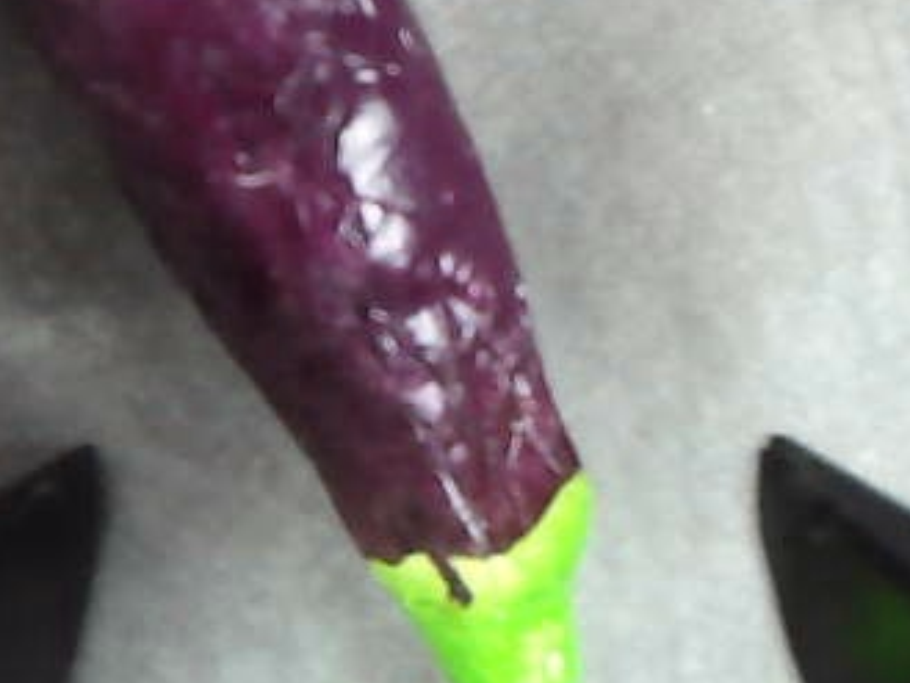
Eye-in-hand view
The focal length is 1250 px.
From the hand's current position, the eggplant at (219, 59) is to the left.
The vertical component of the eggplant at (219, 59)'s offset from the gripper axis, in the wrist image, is 1.9 in up.
